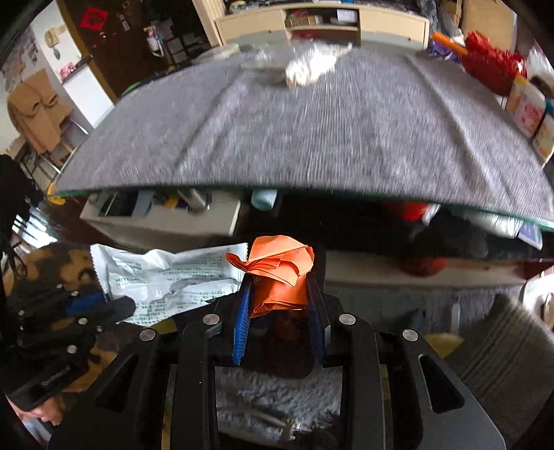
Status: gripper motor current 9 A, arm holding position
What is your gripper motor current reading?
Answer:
9 A
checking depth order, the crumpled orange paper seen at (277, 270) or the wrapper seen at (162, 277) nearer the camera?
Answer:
That would be the crumpled orange paper.
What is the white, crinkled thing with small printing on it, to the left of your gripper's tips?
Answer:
It looks like a plastic packet or wrapper with printed text.
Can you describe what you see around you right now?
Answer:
I'm looking at a cluttered room with a large grey surface stretching across the upper part of my view. Below it, my dark gripper is holding something crumpled and orange, with a white printed packet just to its left. There are more items stored under the surface and cabinets along the far side of the room.
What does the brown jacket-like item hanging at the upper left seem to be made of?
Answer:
Fabric or soft leather
